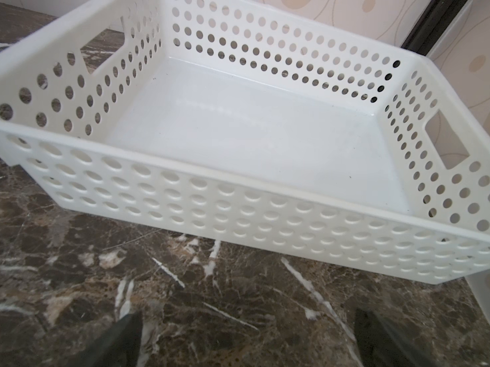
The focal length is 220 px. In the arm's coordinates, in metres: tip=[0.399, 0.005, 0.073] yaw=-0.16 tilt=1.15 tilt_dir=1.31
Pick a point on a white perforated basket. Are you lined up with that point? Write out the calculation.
White perforated basket: at (244, 129)
Going straight down, the gripper lands at: (229, 344)
Offset right in the picture ~ 0.003 m
Offset up in the picture ~ 0.192 m
Picture right, in the arm's axes = (cos(yaw), sin(yaw)) = (cos(-0.16), sin(-0.16)) = (0.987, -0.159)
Picture up, in the arm's axes = (-sin(yaw), cos(yaw)) = (0.159, 0.987)
Move = offset right * picture right + offset up * picture up = 0.003 * (0.987, -0.159) + 0.192 * (0.159, 0.987) = (0.033, 0.189) m
New position = tip + move = (0.399, 0.005) + (0.033, 0.189) = (0.432, 0.194) m
Length of the move = sqrt(0.033**2 + 0.189**2) = 0.192 m
Lined up (within 0.02 m)? 0.192 >= 0.02, so no
